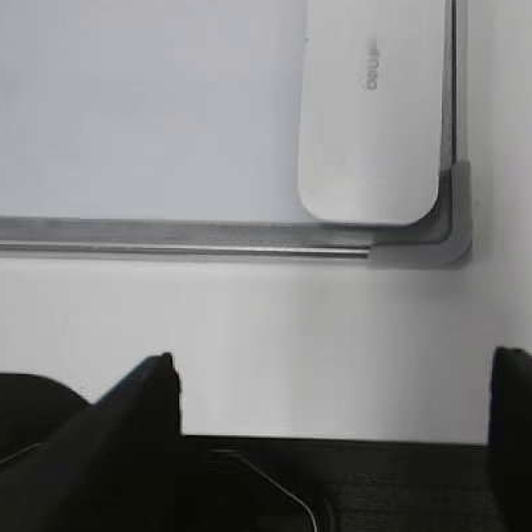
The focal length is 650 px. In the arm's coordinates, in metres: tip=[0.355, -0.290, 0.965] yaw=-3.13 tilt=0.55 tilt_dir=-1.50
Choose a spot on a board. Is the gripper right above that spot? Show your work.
Board: at (110, 84)
Going straight down, the gripper lands at: (337, 362)
Gap right in the image: about -0.110 m
Gap up in the image: about 0.136 m
Image right, in the arm's axes = (cos(yaw), sin(yaw)) = (cos(-3.13), sin(-3.13)) = (-1.000, -0.012)
Image up, in the arm's axes = (-sin(yaw), cos(yaw)) = (0.012, -1.000)
Move = gap right * image right + gap up * image up = -0.110 * (-1.000, -0.012) + 0.136 * (0.012, -1.000) = (0.112, -0.135) m
Target = tip + move = (0.355, -0.290) + (0.112, -0.135) = (0.467, -0.425) m
Length of the move = sqrt(0.112^2 + (-0.135)^2) = 0.175 m
Lined up (within 0.02 m)? 0.175 >= 0.02, so no
